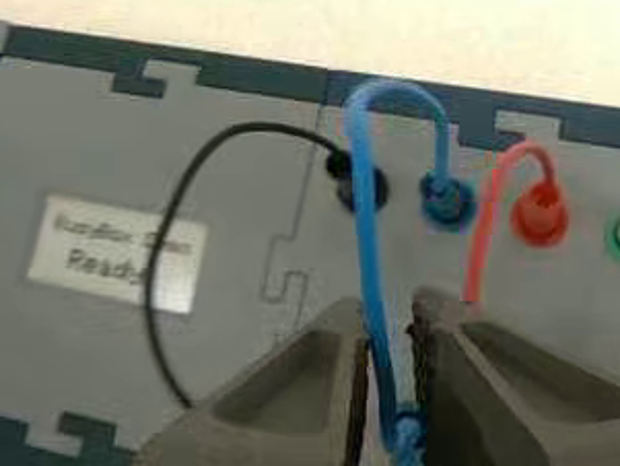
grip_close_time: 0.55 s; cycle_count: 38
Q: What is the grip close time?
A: The grip close time is 0.55 s.
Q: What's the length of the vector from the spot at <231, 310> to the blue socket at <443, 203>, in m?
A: 0.063 meters
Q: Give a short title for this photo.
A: Gripper at a cable panel
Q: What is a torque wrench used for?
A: It tightens bolts or nuts to a set torque.
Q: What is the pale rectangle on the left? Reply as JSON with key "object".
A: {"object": "label"}
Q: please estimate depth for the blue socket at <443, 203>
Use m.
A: 0.215 meters
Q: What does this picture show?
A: A gripper's two jaws are around a blue cable in front of a grey panel with coloured sockets and black, blue and red cables.
